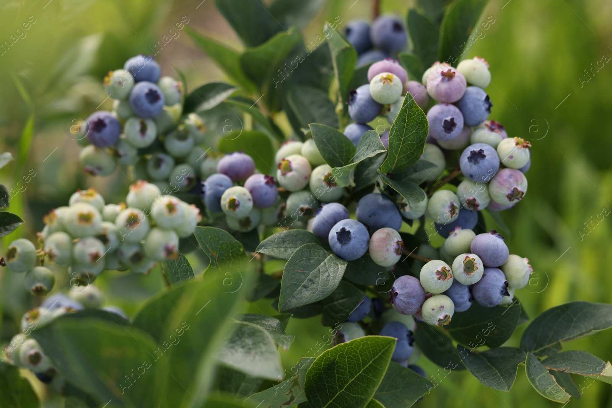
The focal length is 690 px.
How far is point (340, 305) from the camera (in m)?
0.23
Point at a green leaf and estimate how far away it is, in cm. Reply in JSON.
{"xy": [341, 61], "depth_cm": 25.1}
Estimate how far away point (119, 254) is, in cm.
20.5
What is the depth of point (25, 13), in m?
0.27
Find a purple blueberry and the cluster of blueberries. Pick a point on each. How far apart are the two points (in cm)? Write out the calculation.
Purple blueberry: pixel (378, 212), depth ≈ 22.2 cm
Cluster of blueberries: pixel (144, 129), depth ≈ 25.5 cm
Gap across the image ≈ 8.9 cm
Depth gap = 25.5 - 22.2 = 3.3 cm
Distance = sqrt(gap across the image^2 + depth gap^2) = sqrt(8.9^2 + 3.3^2) = 9.5 cm
